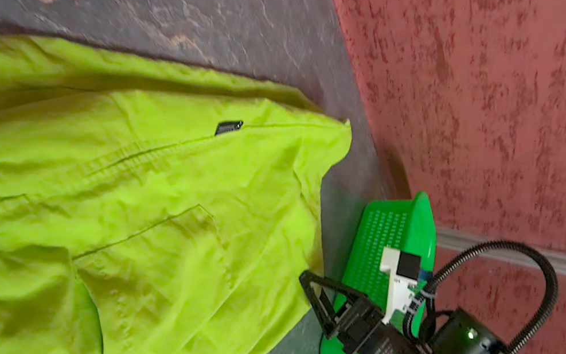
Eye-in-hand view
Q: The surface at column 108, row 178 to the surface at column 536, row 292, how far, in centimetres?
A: ~98.9 centimeters
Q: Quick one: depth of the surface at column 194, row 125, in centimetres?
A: ~32.9 centimeters
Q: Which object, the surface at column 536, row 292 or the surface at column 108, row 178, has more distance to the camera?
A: The surface at column 536, row 292
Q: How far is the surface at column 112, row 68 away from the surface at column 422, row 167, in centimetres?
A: ~74.5 centimeters
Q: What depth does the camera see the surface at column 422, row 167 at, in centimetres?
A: ~89.1 centimeters
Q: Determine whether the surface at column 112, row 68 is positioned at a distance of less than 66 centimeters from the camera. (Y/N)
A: Y
